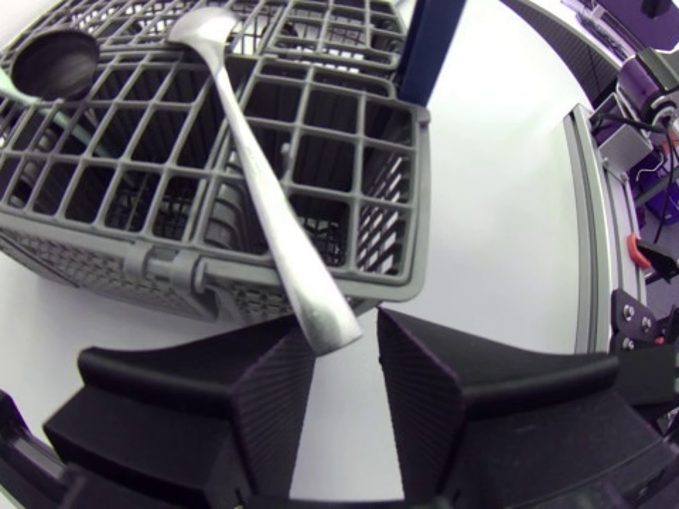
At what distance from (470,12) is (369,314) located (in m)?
0.56

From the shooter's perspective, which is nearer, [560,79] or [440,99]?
[440,99]

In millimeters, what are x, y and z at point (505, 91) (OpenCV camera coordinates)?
(209, -202, 325)

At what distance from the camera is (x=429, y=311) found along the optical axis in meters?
0.20

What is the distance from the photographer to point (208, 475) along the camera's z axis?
0.107 feet

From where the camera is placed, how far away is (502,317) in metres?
0.21

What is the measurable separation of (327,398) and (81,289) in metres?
0.17

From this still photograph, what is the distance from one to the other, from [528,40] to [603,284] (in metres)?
0.52

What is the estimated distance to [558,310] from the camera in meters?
0.22

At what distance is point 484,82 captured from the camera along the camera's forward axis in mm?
319

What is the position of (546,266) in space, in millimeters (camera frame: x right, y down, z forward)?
(179, 13, 236)

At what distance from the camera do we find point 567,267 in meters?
0.24

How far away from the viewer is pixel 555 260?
24.2 cm

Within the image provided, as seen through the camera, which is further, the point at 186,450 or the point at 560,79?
the point at 560,79

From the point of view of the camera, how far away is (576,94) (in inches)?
15.72

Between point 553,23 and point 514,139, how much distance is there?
2.00 metres

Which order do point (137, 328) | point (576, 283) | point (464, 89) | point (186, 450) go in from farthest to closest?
point (464, 89)
point (576, 283)
point (137, 328)
point (186, 450)
